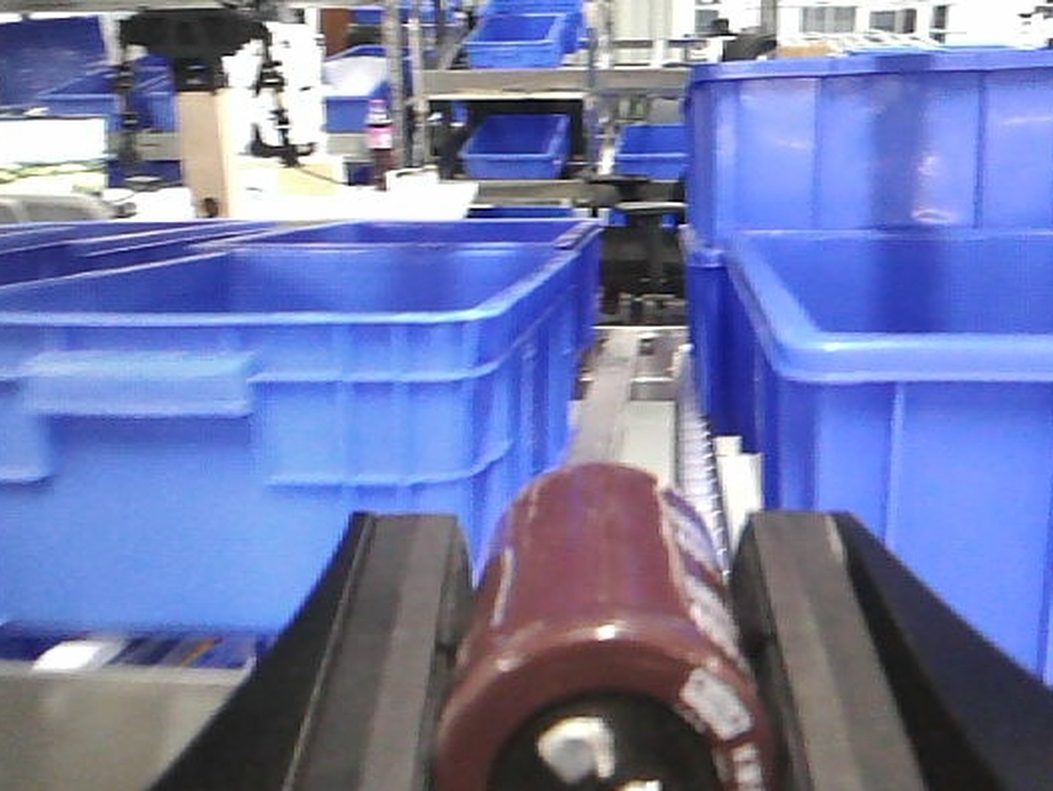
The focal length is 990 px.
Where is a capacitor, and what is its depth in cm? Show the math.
Location: (605, 707)
Edges: (463, 644), (735, 644)
Apparent span = 735 - 463 = 272 px
Real span ~ 2.6 cm
Distance from the camera = focal length * real span / apparent span = 990 * 2.6 / 272 = 9.5 cm
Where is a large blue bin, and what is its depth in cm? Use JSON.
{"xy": [961, 137], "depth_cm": 82.7}
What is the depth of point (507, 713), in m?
0.09
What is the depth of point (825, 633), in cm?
9.5
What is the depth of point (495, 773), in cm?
8.7
